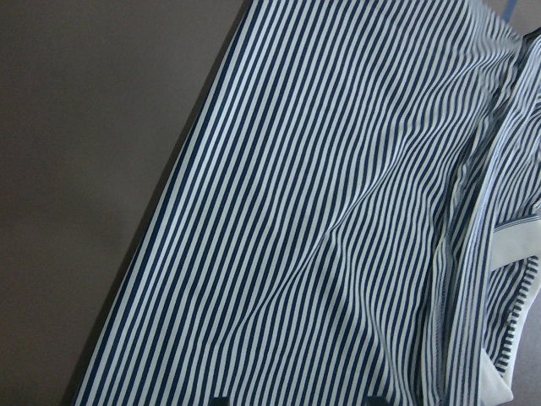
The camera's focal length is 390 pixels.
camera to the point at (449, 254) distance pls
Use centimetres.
32.7
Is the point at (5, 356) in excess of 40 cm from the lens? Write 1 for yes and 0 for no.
0
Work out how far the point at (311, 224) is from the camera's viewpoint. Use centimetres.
27.7
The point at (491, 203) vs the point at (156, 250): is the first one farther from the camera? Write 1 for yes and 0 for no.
1
